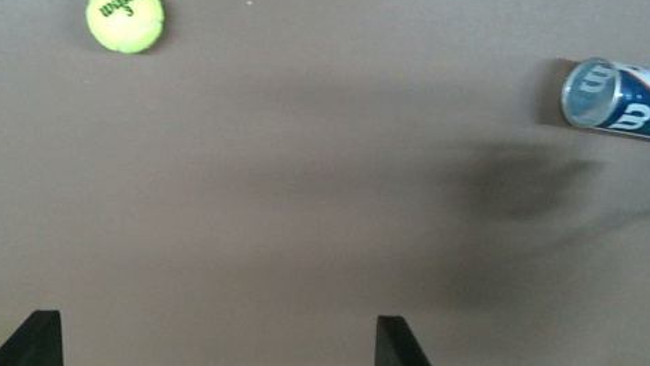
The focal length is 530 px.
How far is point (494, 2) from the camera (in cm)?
57.7
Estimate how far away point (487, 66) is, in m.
0.592
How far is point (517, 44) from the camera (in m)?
0.591
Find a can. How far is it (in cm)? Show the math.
Position in the image: (608, 95)
Edge pixels: (622, 132), (633, 66)
Size in pixels = √((633 − 622)² + (132 − 66)²) = 67 px
Actual size ≈ 7.0 cm
Depth = focal length × actual size / size in pixels = 530 × 7.0 / 67 = 55.4 cm
